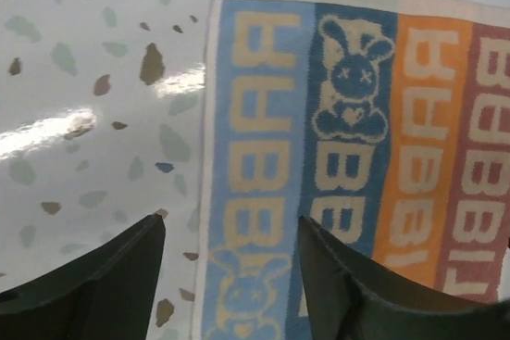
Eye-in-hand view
Operator: how far do I still have to push forward to be even with the rabbit towel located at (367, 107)
Report lengths in cm. Roughly is fine. Reply in plain English.
Robot: About 12 cm, forward only.
Operator: Quick one: lateral offset from the jaws to the rabbit towel, in cm? Roughly is fine. Reply in plain English.
Robot: 9 cm to the right, roughly.
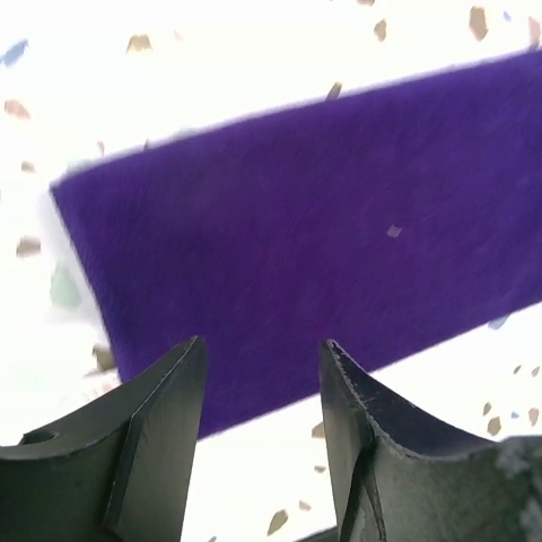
Operator: how far do I still have to push forward to be even with the purple towel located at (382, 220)
Report lengths in cm. Roughly is fine. Reply in plain English.
Robot: About 10 cm, forward only.
Operator: Quick one: lateral offset from the jaws to the purple towel, in cm? Roughly is fine. Reply in plain English.
Robot: 6 cm to the right, roughly.
